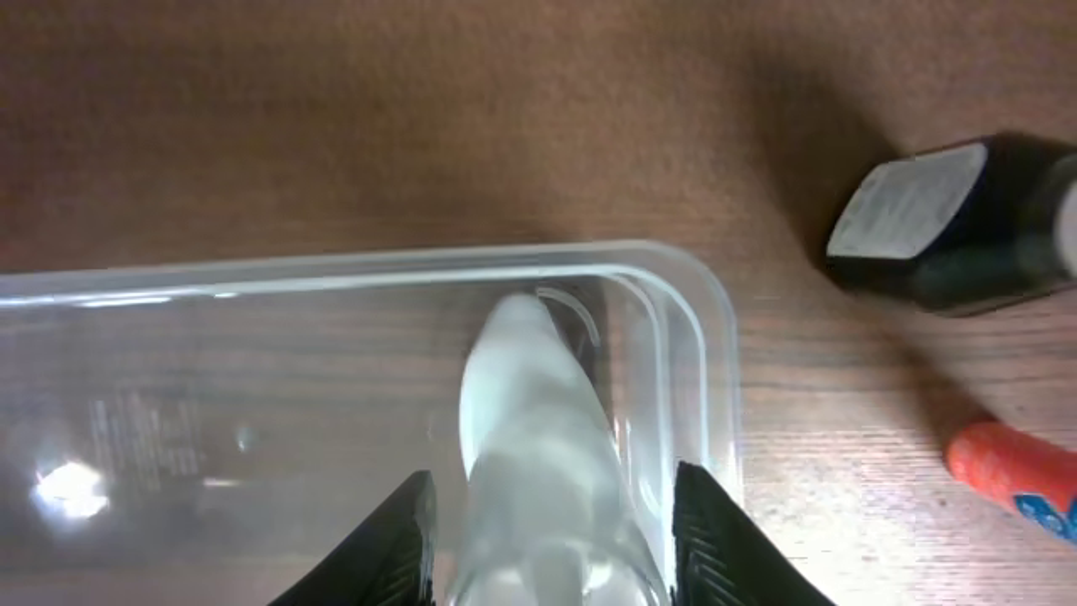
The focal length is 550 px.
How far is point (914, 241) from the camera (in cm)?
15.0
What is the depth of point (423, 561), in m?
0.09
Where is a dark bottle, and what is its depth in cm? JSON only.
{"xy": [954, 229], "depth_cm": 13.9}
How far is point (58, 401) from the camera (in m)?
0.22
